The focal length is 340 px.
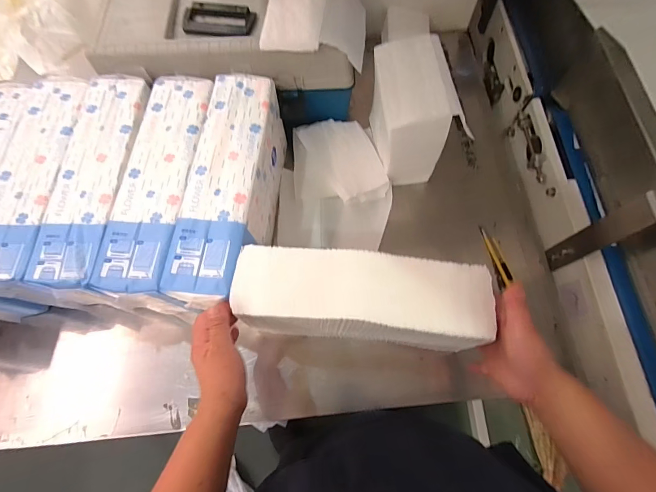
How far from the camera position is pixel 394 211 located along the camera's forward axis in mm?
592

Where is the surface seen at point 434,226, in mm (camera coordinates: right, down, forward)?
(184, -33, 589)

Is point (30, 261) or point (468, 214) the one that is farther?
point (468, 214)

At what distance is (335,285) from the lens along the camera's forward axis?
402mm

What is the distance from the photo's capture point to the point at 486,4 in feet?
2.46

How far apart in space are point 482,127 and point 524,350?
1.432ft

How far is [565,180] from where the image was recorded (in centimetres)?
57.9

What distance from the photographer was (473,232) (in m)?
0.58

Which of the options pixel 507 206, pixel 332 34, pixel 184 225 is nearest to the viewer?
pixel 184 225

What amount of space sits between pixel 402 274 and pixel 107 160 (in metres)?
0.43

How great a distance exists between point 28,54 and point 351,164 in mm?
1182

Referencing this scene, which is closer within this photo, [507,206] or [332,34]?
[332,34]

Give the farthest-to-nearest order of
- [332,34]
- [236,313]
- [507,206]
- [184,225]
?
[507,206] > [332,34] > [184,225] > [236,313]

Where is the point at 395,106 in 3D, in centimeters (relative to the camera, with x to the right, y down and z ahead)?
(9.5, -19.7, 48.0)

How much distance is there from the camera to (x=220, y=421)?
33.2cm

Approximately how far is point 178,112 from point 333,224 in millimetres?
291

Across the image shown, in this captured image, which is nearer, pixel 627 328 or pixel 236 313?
pixel 236 313

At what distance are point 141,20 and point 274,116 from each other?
25.8cm

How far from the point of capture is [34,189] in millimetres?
455

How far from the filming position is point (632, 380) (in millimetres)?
480

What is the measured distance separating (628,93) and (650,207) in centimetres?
17.0

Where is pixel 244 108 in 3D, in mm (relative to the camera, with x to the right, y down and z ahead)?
(-119, -197, 486)

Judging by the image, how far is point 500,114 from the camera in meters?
0.75
